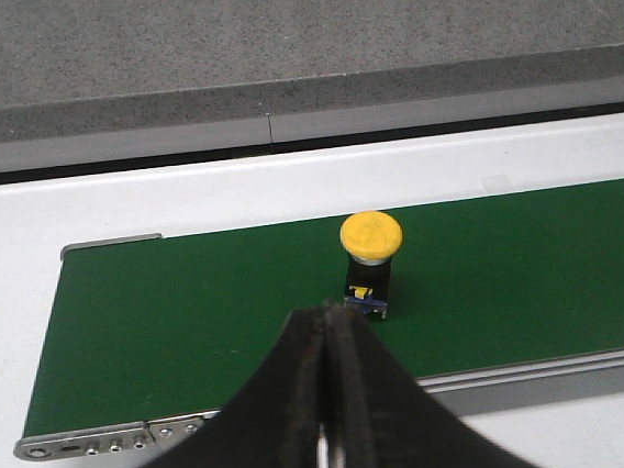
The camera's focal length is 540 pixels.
hey which is further back, the spot at pixel (312, 378) or the spot at pixel (561, 291)
Return JSON.
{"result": "spot at pixel (561, 291)"}
How far away does the spot at pixel (184, 246) sit from the point where this was shot (millimetres)? Return JSON.
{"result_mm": 428}
farther from camera: the spot at pixel (622, 376) than the spot at pixel (448, 39)? Return JSON.
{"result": false}
how far away is the spot at pixel (159, 245) from the camera in this shot
(in millimetres) Return JSON.
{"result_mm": 430}
In this photo, does the spot at pixel (235, 425) lie less than 46 millimeters from the point the shot was taken from? Return JSON.
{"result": false}
